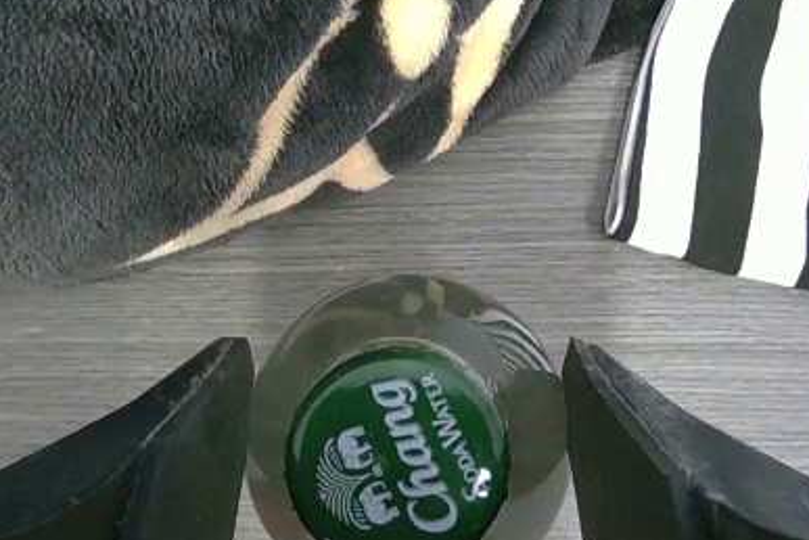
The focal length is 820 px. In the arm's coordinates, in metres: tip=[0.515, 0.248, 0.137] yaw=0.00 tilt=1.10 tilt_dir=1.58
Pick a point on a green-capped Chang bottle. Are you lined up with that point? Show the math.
Green-capped Chang bottle: pixel (410, 474)
Spot straight below the gripper: (407, 361)
Error right in the picture ≈ 0.002 m
Error up in the picture ≈ -0.019 m
Picture right, in the arm's axes = (cos(yaw), sin(yaw)) = (cos(0.00), sin(0.00)) = (1.000, 0.000)
Picture up, in the arm's axes = (-sin(yaw), cos(yaw)) = (0.000, 1.000)
Move = error right × picture right + error up × picture up = 0.002 × (1.000, 0.000) + (-0.019) × (0.000, 1.000) = (0.002, -0.019) m
Goal = tip + move = (0.515, 0.248) + (0.002, -0.019) = (0.517, 0.229) m
Distance to move = √(0.002² + (-0.019)²) = 0.019 m
Lined up (within 0.02 m)? 0.019 < 0.02, so yes
